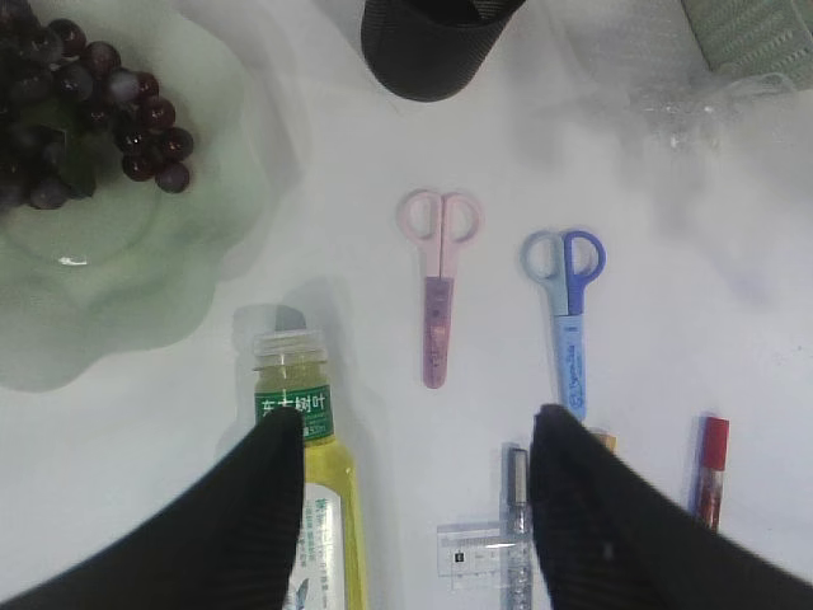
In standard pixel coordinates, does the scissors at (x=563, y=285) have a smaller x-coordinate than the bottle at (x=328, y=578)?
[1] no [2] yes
1
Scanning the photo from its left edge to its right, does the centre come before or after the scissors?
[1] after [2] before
2
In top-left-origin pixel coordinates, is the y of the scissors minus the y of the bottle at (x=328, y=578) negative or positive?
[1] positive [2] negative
2
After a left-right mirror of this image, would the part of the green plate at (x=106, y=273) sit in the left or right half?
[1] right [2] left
1
